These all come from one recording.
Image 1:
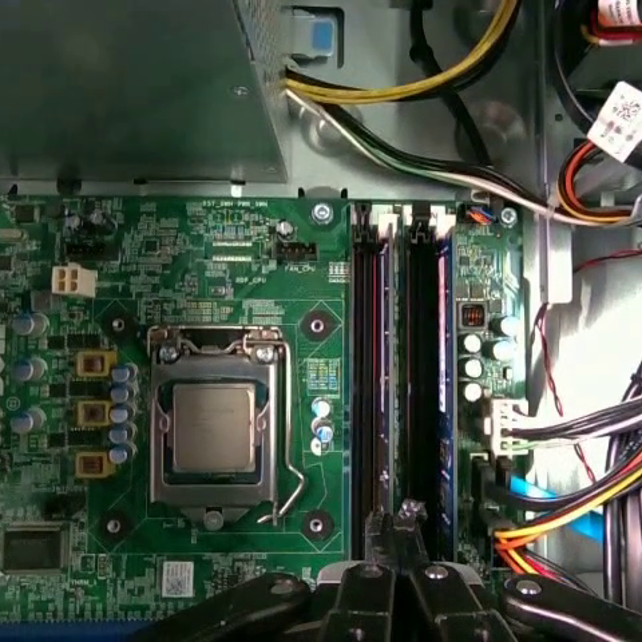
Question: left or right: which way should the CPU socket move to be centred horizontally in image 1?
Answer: right

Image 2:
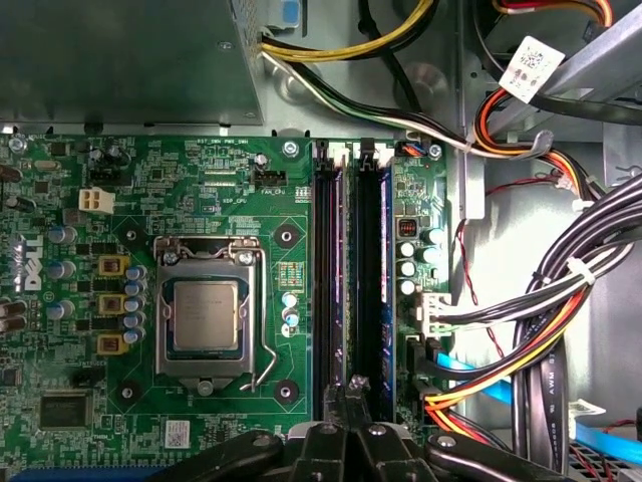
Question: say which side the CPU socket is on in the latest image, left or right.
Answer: left

